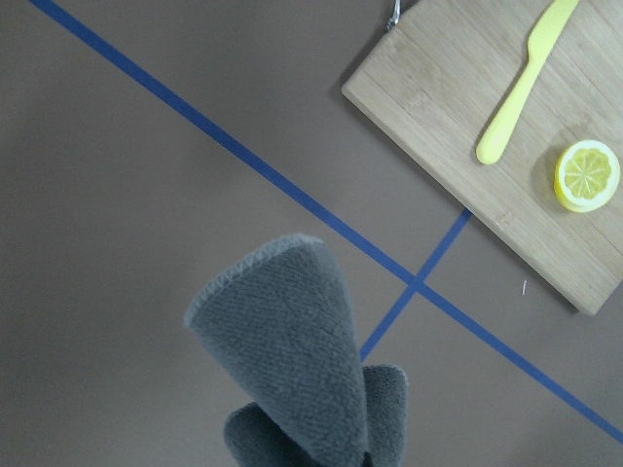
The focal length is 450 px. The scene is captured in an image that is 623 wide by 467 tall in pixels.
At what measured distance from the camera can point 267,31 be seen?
35.2 centimetres

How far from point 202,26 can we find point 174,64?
36 millimetres

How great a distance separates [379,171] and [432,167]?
0.146ft

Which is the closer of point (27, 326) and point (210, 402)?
point (27, 326)

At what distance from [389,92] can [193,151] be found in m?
0.163

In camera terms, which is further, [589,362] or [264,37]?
[589,362]

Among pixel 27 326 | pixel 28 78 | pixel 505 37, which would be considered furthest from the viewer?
pixel 505 37

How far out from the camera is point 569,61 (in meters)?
0.391

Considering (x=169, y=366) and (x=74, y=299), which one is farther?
(x=169, y=366)

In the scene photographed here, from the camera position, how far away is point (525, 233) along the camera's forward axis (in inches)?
16.04

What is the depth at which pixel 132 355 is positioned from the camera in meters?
0.368

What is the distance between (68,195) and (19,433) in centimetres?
19.6

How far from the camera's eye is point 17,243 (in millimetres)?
338

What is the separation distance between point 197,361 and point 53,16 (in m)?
0.283

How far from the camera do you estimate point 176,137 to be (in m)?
0.350

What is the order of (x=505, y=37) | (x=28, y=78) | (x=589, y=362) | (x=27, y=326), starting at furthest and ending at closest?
(x=589, y=362)
(x=505, y=37)
(x=27, y=326)
(x=28, y=78)

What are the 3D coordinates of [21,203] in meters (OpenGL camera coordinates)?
(-0.215, 0.024, -0.335)

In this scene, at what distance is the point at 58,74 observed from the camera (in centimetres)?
32.8

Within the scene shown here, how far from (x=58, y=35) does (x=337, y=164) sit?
0.744 feet

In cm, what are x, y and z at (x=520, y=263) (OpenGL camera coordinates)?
(19.7, -2.6, -42.9)

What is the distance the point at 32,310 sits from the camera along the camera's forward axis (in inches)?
13.67

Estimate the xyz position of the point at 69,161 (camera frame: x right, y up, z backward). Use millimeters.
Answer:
(-181, 56, -338)

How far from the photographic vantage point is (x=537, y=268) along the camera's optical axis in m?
0.422
